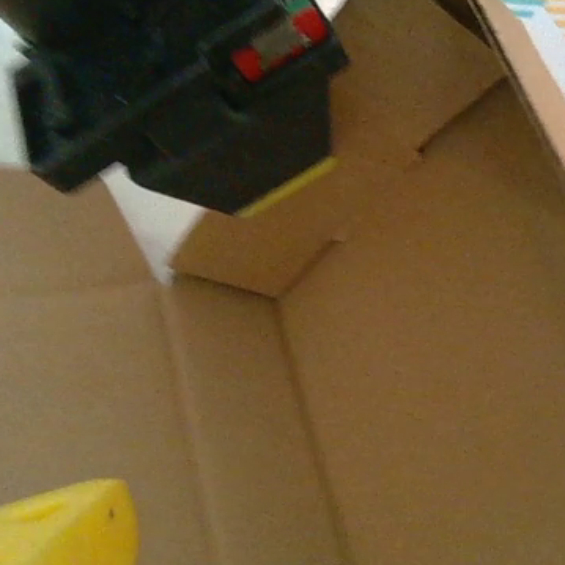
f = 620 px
Prompt: Depth estimate for the cardboard located at x=386, y=457, please.
Response: about 24.5 cm

Prompt: how much do we shift the wrist sideways to center the fingers on the cardboard located at x=386, y=457
Response: right: 0.3 cm

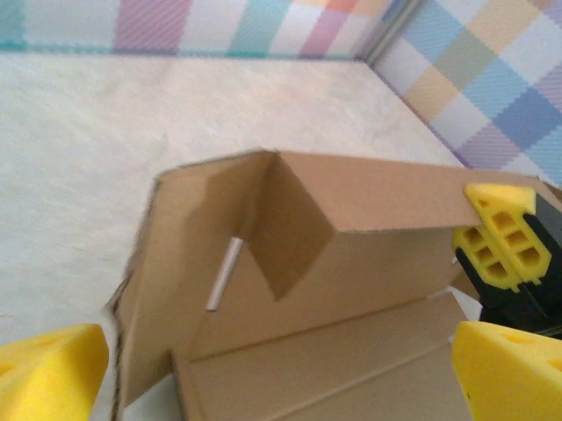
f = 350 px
Prompt: Depth estimate for the cardboard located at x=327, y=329, please.
Response: about 29.4 cm

Prompt: how much do we shift the wrist sideways to center the fingers on the cardboard
Response: right: 4.3 cm

